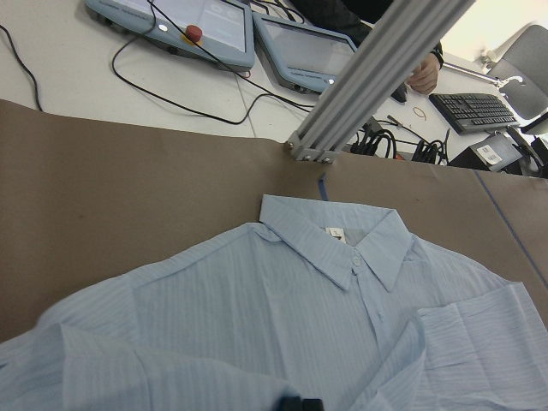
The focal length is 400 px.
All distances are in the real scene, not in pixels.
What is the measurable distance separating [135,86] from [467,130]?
0.895 metres

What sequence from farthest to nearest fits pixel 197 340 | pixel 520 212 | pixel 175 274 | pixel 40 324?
pixel 520 212 > pixel 175 274 > pixel 197 340 > pixel 40 324

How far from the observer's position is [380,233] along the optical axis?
1.678 feet

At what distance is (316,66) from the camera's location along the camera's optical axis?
2.820 feet

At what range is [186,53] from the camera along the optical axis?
69.4 cm

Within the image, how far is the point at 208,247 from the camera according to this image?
37.7 centimetres

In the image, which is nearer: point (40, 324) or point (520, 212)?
point (40, 324)

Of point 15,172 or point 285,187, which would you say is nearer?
point 15,172

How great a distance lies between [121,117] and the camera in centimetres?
56.1

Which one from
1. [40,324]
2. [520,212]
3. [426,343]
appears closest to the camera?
[40,324]

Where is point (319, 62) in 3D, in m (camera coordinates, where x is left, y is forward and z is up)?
(-0.100, 0.876, 0.319)

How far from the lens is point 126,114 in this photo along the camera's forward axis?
1.868ft

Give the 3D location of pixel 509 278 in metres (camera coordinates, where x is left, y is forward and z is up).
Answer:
(-0.354, 0.599, -0.107)

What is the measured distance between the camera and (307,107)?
2.643 ft

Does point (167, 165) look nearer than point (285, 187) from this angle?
Yes

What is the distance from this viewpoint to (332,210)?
493 mm

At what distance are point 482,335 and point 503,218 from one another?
11.32 inches

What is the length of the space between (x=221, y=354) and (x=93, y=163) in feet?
0.686

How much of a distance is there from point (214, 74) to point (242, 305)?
0.495m

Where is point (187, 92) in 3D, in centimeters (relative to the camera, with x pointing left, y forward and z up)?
(14.3, 66.0, 19.0)

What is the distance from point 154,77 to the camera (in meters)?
0.641

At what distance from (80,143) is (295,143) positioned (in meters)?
0.246

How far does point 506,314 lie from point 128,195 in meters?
0.506
